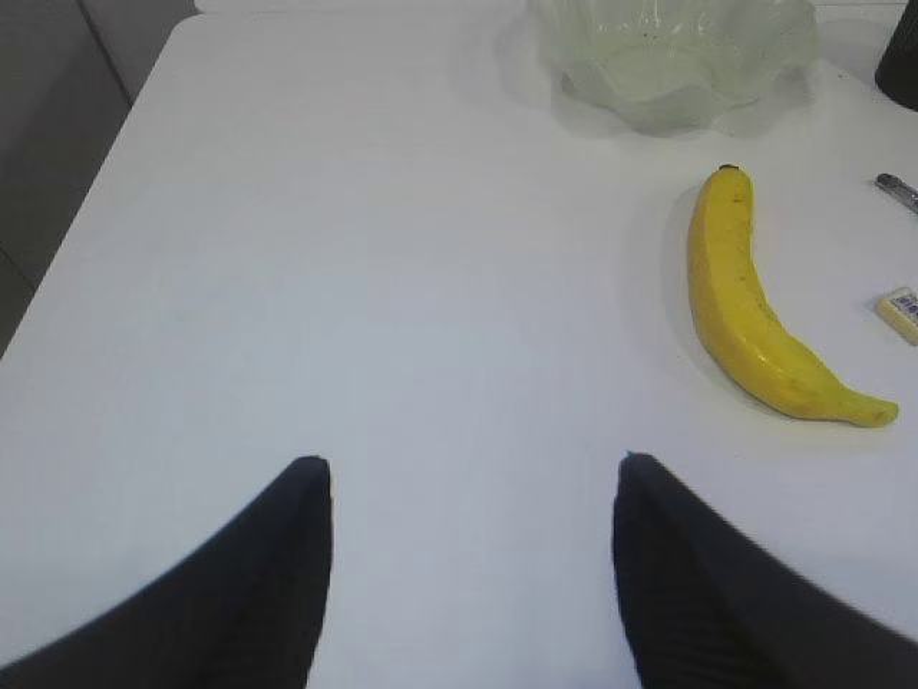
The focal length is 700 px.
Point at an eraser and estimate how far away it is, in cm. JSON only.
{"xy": [894, 309], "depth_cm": 41.5}
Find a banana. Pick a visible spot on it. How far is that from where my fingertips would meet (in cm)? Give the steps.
Where the fingertips would meet: pixel (473, 506), depth ≈ 12.0 cm
Banana: pixel (740, 330), depth ≈ 37.8 cm
Ahead = object depth - fingertip depth = 37.8 - 12.0 = 25.8 cm
Right of the fingertips ≈ 14.7 cm
Down from the fingertips ≈ -2.6 cm
Straight-line distance = √(ahead² + right² + down²) = √(25.8² + 14.7² + (-2.6)²) = 29.8 cm
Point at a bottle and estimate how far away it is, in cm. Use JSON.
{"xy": [897, 72], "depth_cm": 54.6}
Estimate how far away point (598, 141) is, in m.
0.538
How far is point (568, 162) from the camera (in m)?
0.524
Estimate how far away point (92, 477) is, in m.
0.376
